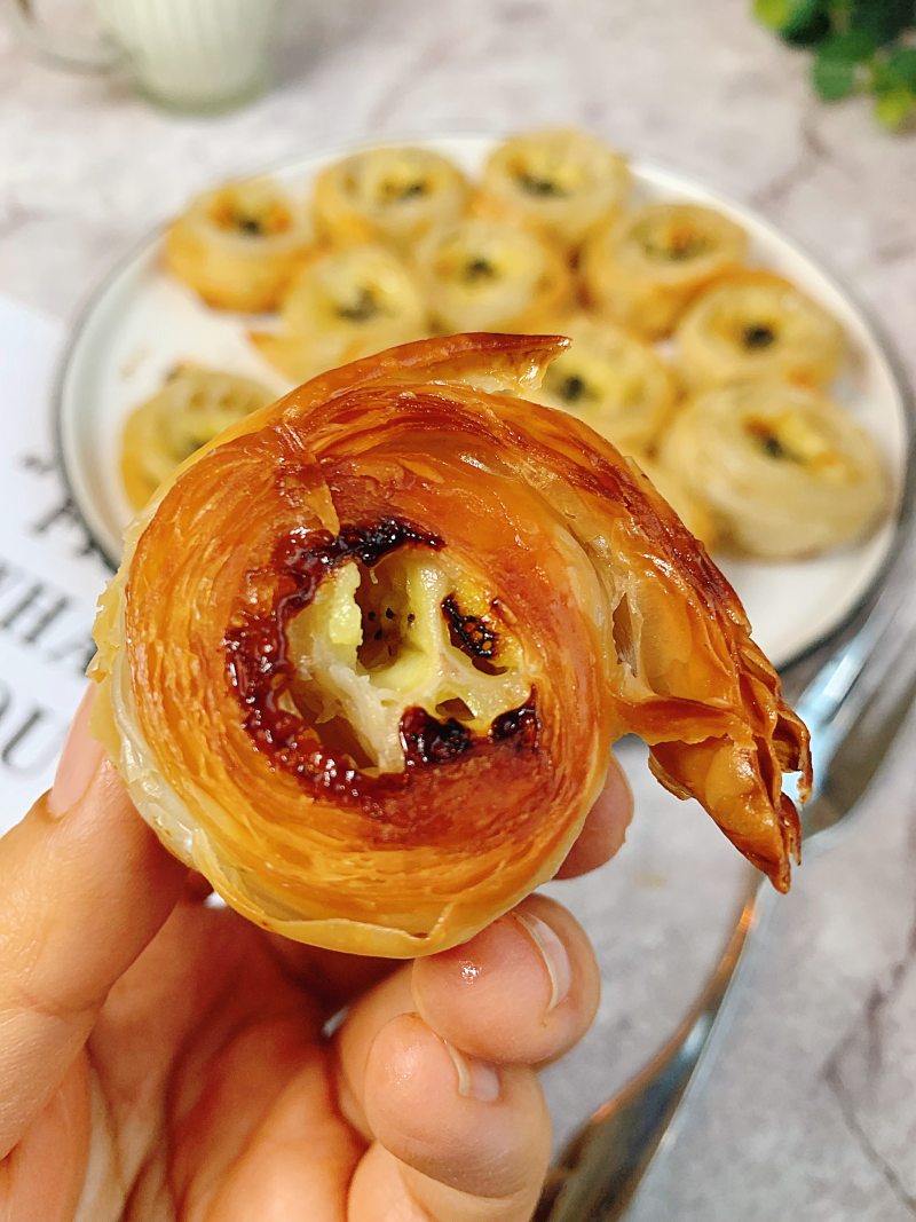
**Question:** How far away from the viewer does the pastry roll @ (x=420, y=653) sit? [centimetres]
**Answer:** around 19.0cm

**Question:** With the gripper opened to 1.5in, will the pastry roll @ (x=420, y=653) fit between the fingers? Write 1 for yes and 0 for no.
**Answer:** 0

